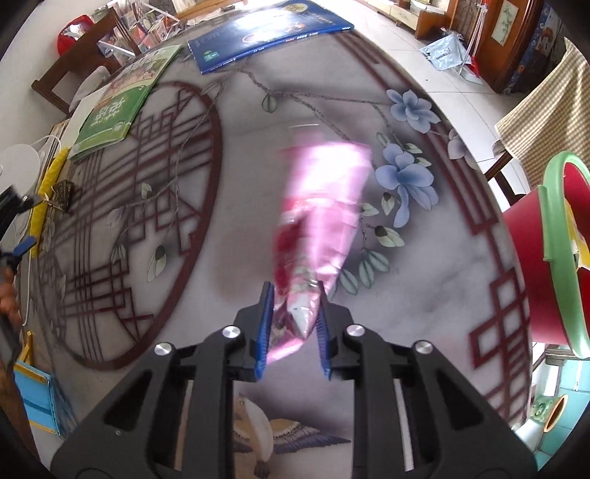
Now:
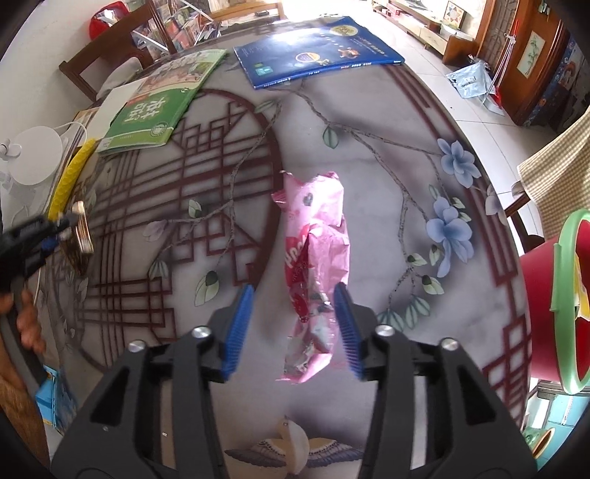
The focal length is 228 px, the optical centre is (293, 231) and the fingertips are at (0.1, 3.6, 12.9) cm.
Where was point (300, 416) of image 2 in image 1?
[255, 393]
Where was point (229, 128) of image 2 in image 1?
[178, 112]
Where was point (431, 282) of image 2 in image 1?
[387, 233]
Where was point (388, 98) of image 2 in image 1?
[334, 60]
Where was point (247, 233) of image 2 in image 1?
[189, 204]
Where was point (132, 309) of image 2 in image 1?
[99, 295]
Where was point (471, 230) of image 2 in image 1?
[432, 175]
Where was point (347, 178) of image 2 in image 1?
[284, 138]
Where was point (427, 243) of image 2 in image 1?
[377, 192]
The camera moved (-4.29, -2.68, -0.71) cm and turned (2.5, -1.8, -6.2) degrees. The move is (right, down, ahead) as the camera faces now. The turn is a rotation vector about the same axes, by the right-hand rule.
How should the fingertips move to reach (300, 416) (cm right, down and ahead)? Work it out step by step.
Same point in image 1: (255, 393)
Lens distortion: too large to triangulate
Estimated depth ≈ 13.8 cm
Right of the camera ≈ 0.5 cm
Down from the camera ≈ 14.9 cm
From the fingertips = (right, down, depth) - fingertips = (0.5, 14.9, 13.8) - (0.1, 3.6, 12.9) = (0.4, 11.3, 0.9) cm
Would closing now pinch that exact spot? no
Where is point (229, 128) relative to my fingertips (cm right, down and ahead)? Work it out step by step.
Same point in image 1: (178, 112)
Lens distortion: too large to triangulate
Estimated depth ≈ 24.4 cm
Right of the camera ≈ -7.6 cm
Down from the camera ≈ -12.3 cm
From the fingertips = (right, down, depth) - fingertips = (-7.6, -12.3, 24.4) - (0.1, 3.6, 12.9) = (-7.7, -15.9, 11.5) cm
Would closing now pinch that exact spot? no
